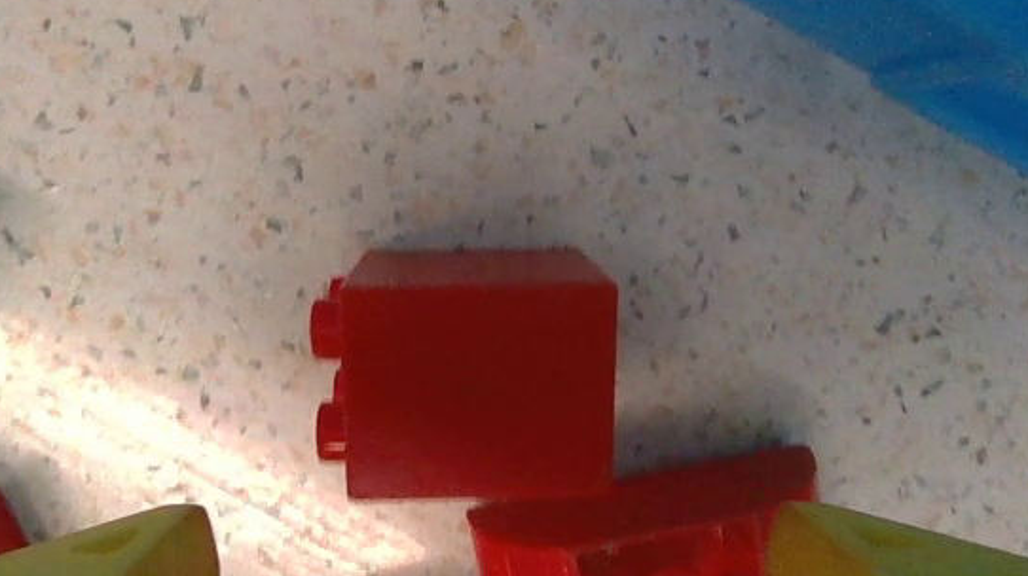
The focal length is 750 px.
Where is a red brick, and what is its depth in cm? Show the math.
Position in the image: (467, 376)
Endpoints: (336, 375), (615, 375)
Apparent size = 615 - 336 = 279 px
Real size ~ 3.9 cm
Depth = focal length * real size / apparent size = 750 * 3.9 / 279 = 10.5 cm
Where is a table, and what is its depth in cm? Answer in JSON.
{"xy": [156, 33], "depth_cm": 12.3}
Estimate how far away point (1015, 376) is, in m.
0.140
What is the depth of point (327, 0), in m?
0.123
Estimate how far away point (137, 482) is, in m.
0.138
